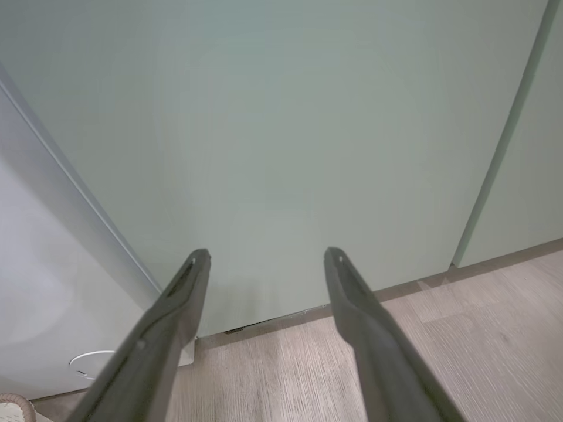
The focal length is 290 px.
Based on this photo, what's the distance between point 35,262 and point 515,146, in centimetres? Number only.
53.2
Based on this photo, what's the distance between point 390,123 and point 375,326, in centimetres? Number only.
25.1
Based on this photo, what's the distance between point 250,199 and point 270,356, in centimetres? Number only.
33.5
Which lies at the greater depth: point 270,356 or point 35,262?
point 270,356
